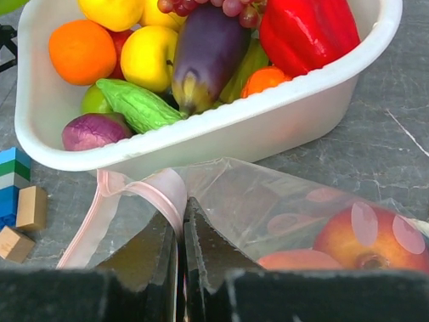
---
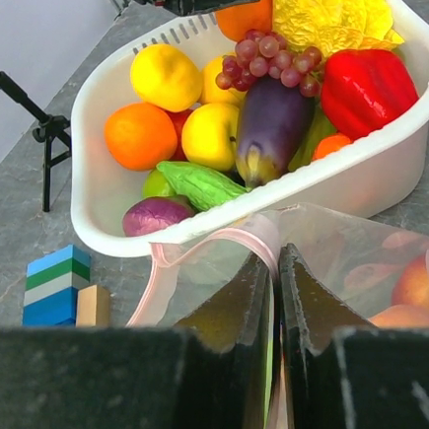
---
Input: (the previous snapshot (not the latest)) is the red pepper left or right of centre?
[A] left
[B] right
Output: B
